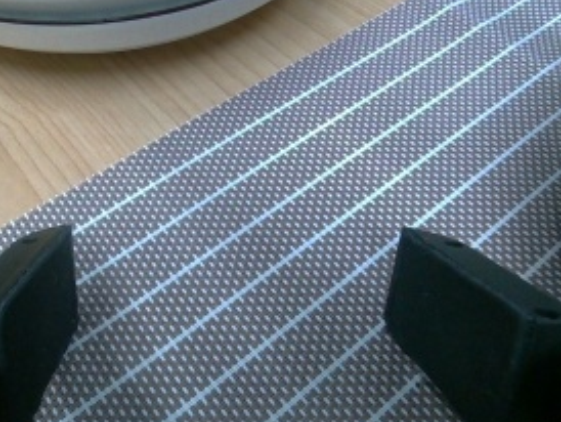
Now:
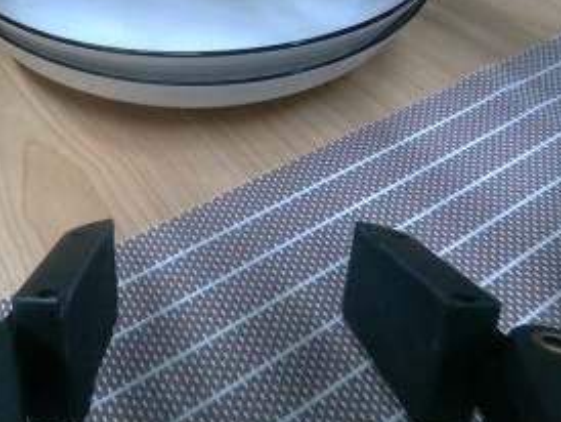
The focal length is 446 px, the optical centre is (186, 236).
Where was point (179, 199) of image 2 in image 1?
[101, 155]
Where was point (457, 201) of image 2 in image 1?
[399, 132]
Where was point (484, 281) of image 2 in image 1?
[426, 215]
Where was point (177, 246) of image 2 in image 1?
[99, 206]
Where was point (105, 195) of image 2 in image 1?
[20, 157]
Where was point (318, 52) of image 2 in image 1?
out of view
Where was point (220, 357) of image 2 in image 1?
[148, 321]
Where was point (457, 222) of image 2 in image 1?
[399, 154]
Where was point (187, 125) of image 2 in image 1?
[108, 73]
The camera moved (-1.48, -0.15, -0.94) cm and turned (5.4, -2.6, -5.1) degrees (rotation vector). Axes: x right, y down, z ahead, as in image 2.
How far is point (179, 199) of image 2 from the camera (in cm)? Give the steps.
Same point in image 1: (101, 155)
Lens distortion: small
With the camera's turn undone = (101, 155) rotated by (-5.4, 2.6, 5.1) degrees = (128, 192)
Disparity in x = 128 - 179 = -51 px
Pixels from centre = 128 - 186 = -58 px
Depth = (focal length * move right - pixels from centre * move ahead) / disparity = (446 * (-1.48) - (-58) * (-0.94)) / (-51) = (-660.08 - 54.52) / (-51) = -714.6 / (-51) = 14.0 cm
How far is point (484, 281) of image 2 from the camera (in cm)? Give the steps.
Same point in image 1: (426, 215)
Lens distortion: small
With the camera's turn undone = (426, 215) rotated by (-5.4, 2.6, 5.1) degrees = (452, 280)
Disparity in x = 452 - 484 = -32 px
Pixels from centre = 452 - 186 = 266 px
Depth = (focal length * move right - pixels from centre * move ahead) / disparity = (446 * (-1.48) - 266 * (-0.94)) / (-32) = (-660.08 - (-250.04)) / (-32) = -410.04 / (-32) = 12.8 cm
